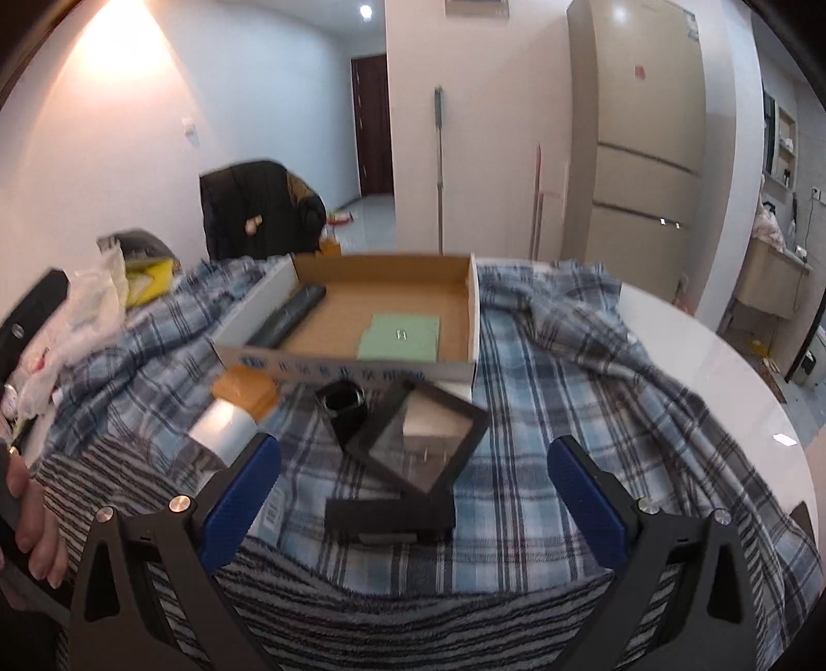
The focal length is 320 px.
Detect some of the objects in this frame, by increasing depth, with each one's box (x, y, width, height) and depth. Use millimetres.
1. black square frame: [344, 376, 146, 121], 197 mm
2. plaid cloth: [40, 263, 782, 405], 280 mm
3. cardboard box: [213, 255, 267, 134], 303 mm
4. green square box: [357, 314, 83, 48], 306 mm
5. black jacket: [200, 161, 126, 100], 1305 mm

